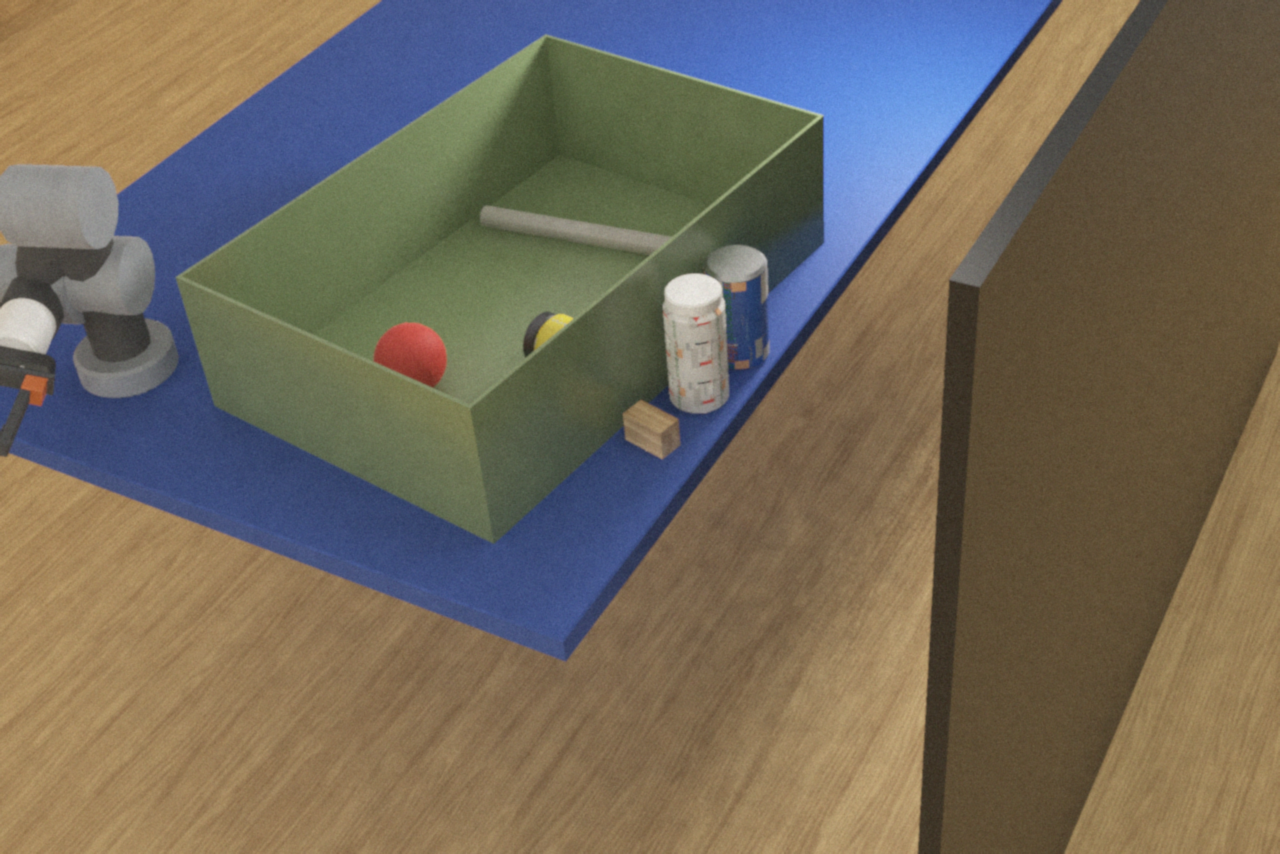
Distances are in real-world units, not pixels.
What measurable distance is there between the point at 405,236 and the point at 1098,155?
95.9 cm

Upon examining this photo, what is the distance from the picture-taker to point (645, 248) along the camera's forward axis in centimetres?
196.8

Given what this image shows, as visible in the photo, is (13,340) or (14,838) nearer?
(13,340)

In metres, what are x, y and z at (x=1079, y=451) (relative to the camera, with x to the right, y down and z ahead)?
(0.389, 0.022, 1.495)

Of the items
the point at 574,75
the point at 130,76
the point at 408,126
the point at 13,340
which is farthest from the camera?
the point at 130,76

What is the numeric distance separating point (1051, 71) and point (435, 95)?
1821 millimetres

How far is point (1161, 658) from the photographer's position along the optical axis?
2.382 m

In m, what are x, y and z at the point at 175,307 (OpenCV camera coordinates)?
(-0.544, -0.140, 1.977)

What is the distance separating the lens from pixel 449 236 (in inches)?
80.52

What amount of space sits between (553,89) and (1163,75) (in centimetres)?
91.8

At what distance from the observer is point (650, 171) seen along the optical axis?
6.850 feet

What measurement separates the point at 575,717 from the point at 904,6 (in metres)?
1.119

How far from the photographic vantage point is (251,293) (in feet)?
5.934

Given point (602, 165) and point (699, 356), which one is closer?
point (699, 356)

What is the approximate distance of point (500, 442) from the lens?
5.181 feet

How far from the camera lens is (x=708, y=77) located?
90.85 inches

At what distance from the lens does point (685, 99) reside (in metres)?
1.982

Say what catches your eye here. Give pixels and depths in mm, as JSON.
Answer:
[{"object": "jar", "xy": [696, 343], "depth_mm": 1692}]
